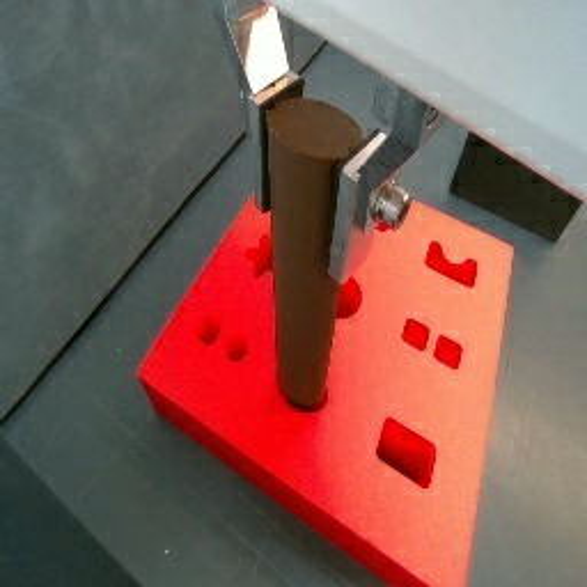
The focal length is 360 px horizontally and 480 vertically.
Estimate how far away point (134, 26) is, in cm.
36.5
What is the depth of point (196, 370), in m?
0.254
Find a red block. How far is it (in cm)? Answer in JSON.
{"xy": [354, 475], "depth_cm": 22.3}
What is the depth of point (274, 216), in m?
0.146
